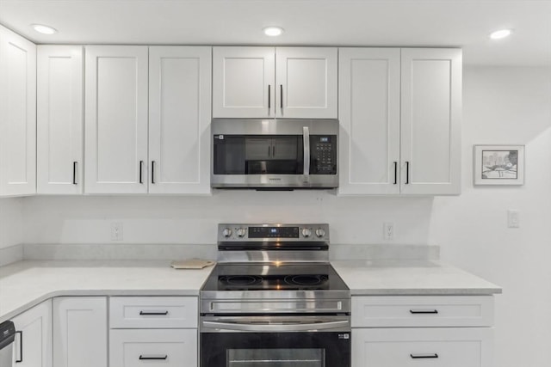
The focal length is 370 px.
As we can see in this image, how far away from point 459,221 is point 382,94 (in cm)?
111

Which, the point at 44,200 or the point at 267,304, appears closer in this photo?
the point at 267,304

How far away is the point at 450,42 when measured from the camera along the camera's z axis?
2217mm

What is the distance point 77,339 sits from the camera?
6.11 feet

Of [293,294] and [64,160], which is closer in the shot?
[293,294]

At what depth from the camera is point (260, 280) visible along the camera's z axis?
212 centimetres

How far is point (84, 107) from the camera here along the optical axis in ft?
7.36

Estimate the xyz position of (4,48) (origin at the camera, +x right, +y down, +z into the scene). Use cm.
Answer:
(-148, -74, 200)

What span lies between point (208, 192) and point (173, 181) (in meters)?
0.23

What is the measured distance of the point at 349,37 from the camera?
2162 millimetres

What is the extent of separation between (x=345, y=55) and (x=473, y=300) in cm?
157

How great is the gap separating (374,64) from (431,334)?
62.6 inches

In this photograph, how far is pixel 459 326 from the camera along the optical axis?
192 centimetres

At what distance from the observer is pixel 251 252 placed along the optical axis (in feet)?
8.09

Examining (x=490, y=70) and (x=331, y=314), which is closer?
(x=331, y=314)

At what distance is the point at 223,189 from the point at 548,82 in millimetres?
2424

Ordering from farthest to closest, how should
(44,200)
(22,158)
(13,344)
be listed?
(44,200) → (22,158) → (13,344)

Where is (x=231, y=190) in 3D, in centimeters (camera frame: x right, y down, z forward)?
(-31, 5, 254)

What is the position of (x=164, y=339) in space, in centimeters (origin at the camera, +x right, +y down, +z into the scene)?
(-57, 80, 187)

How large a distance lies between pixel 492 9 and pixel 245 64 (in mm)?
1335

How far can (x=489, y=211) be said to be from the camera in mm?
2623

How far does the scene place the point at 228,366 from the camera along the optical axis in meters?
1.85

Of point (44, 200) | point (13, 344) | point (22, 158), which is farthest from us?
point (44, 200)
